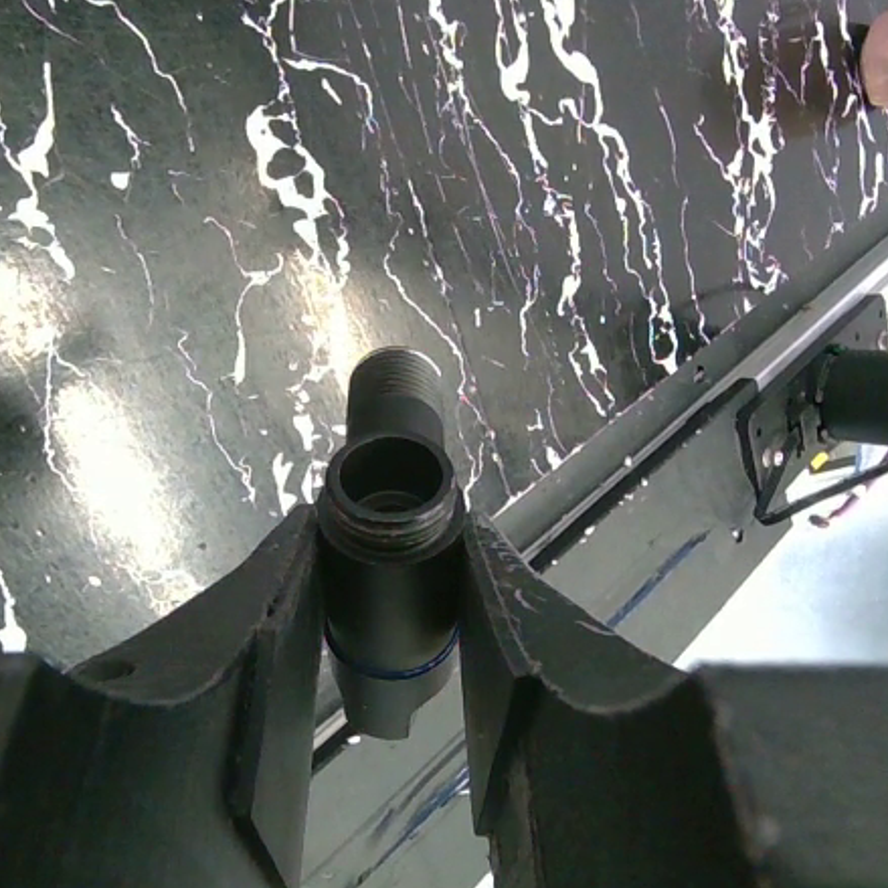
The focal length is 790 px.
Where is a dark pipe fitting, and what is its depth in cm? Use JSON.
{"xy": [403, 644], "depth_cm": 13.3}
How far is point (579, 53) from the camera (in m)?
0.378
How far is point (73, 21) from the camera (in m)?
0.243
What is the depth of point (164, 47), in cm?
26.1
